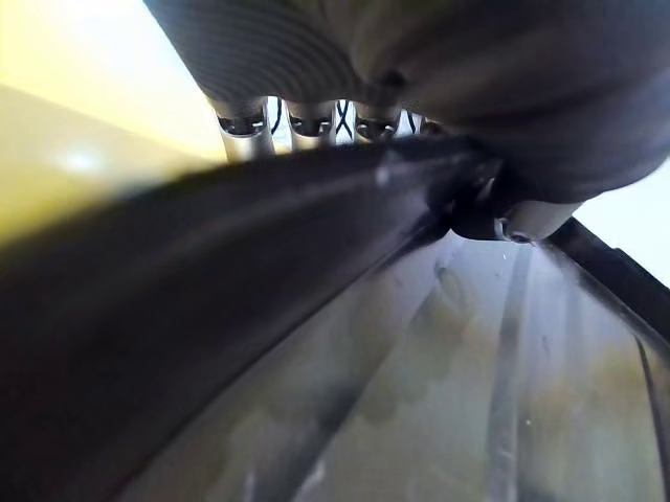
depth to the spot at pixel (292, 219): 9.1 centimeters
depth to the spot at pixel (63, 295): 7.7 centimeters
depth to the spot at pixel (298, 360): 11.8 centimeters
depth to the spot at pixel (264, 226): 8.9 centimeters
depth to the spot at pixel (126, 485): 7.4 centimeters
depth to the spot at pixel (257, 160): 9.4 centimeters
